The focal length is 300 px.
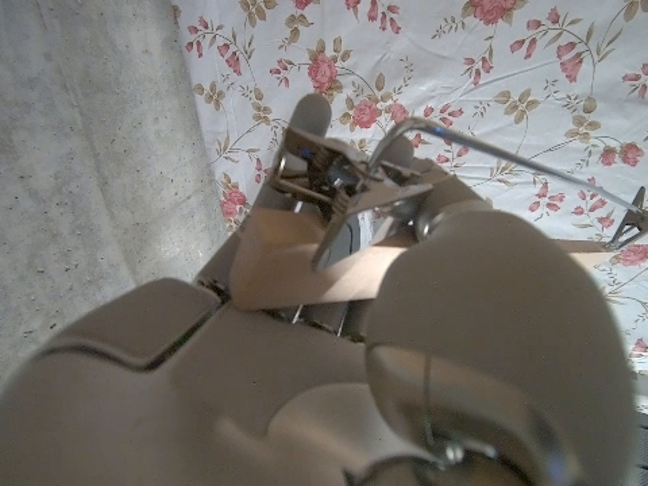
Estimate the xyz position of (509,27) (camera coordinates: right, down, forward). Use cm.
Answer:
(29.3, -31.3, 48.0)

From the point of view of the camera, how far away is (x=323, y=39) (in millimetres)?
555

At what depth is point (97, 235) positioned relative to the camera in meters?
0.586

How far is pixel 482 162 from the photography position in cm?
57.9

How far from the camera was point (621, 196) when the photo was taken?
54.2cm

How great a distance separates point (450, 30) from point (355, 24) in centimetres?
15.8

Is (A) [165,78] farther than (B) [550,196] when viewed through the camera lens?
Yes

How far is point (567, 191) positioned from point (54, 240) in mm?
915

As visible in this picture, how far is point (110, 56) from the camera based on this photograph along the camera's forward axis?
1.856 feet

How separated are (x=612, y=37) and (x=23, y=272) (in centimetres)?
95.4

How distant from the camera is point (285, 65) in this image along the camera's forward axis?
23.33 inches

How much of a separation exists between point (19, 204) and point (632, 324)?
115.0 cm

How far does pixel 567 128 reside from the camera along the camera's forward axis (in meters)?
0.520

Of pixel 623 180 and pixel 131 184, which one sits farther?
pixel 131 184

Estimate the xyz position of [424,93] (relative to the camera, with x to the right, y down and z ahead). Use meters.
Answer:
(0.183, -0.250, 0.553)

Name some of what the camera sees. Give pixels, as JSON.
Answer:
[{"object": "thin wire hook", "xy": [483, 145]}]

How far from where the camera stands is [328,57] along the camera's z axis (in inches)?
22.31

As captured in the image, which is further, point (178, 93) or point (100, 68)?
point (178, 93)
